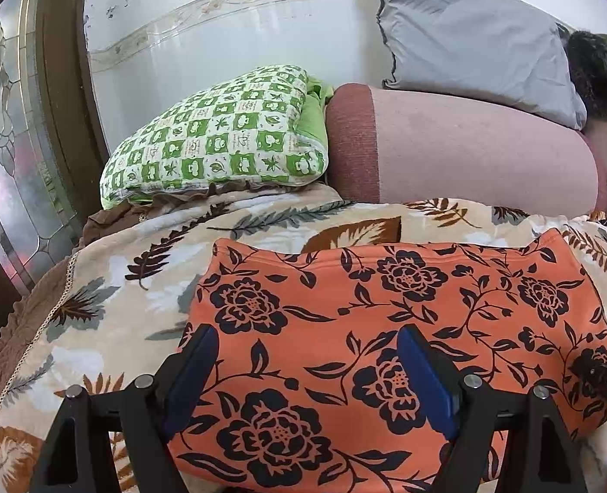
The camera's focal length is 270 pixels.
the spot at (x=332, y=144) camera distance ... 49.3 cm
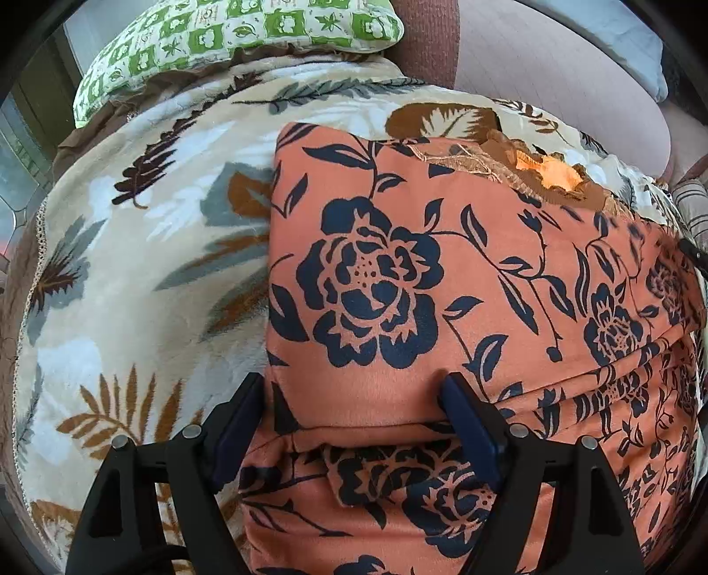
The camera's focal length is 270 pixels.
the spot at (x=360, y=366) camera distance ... 10.5 cm
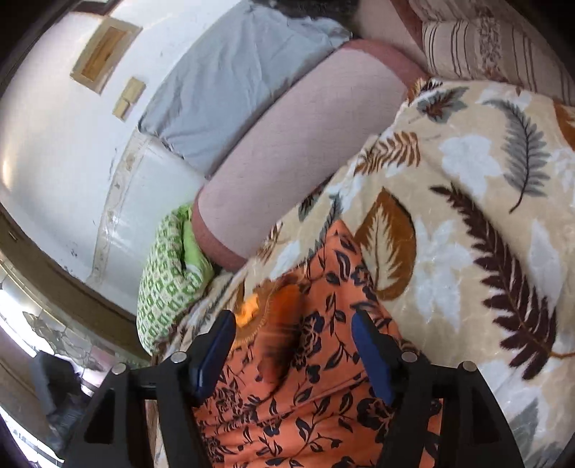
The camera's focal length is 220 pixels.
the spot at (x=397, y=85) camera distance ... 36.2 cm
